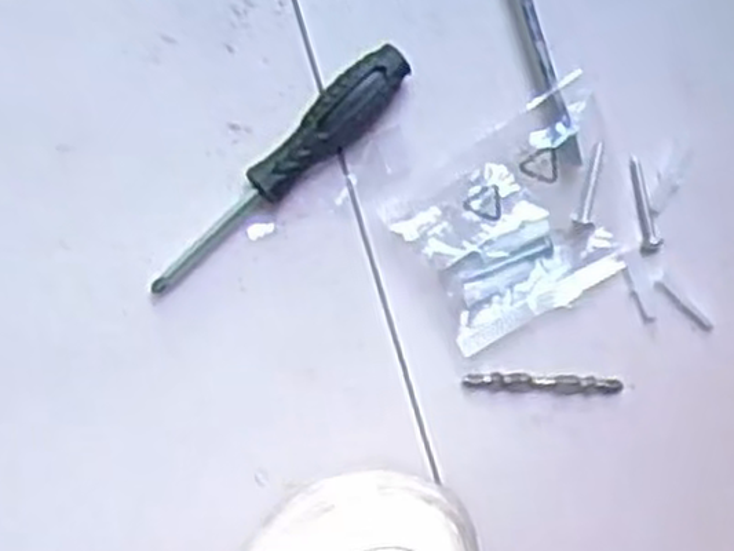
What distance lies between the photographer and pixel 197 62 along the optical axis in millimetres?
397

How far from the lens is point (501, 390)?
16.34 inches

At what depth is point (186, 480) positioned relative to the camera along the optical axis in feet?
1.36

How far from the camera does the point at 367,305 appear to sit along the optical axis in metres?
0.41

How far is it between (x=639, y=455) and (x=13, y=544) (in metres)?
0.25

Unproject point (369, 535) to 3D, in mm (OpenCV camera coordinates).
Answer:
(1, 94, 377)

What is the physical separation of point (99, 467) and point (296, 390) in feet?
0.28

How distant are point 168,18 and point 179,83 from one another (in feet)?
0.08

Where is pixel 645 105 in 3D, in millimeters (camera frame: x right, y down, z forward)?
(108, -66, 406)

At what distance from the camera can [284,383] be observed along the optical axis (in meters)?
0.41

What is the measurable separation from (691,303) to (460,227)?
0.10 metres

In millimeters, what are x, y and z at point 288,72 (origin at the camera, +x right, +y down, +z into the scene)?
(-30, -78, 399)

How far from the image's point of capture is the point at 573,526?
42.3cm

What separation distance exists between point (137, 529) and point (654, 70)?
273mm

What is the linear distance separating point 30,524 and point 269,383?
0.11 m

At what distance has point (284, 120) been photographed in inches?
15.83

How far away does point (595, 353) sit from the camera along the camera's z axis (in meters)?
0.41

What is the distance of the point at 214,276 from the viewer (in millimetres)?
407
